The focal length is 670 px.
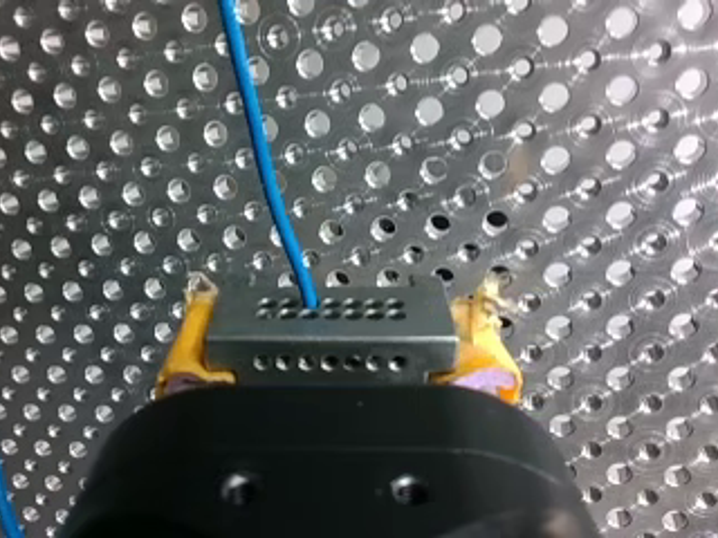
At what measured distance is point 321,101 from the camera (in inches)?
9.43

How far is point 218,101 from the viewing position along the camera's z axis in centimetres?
24.7

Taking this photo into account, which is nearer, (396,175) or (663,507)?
(396,175)

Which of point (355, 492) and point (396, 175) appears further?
point (396, 175)

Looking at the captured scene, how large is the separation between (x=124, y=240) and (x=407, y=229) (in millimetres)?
118

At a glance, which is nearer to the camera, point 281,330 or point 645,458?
point 281,330

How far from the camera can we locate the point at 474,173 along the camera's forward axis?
0.24 meters

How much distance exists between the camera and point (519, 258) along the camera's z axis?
0.24 meters

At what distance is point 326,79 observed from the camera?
0.24 m

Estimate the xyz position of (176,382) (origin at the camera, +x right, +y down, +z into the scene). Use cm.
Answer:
(-3.2, 2.0, 11.5)

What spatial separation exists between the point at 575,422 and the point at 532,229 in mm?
78

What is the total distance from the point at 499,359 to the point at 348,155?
5.54 inches

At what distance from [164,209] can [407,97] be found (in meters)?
0.11

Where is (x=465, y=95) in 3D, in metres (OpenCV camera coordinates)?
(0.036, -0.058, 0.229)

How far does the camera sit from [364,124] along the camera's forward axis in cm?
23.9

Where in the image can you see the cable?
(263, 169)

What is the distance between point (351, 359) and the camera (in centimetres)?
11.6

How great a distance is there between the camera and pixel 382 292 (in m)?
0.12

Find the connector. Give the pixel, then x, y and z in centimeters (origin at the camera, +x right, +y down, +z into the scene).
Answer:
[330,330], at (-0.5, 1.0, 11.3)
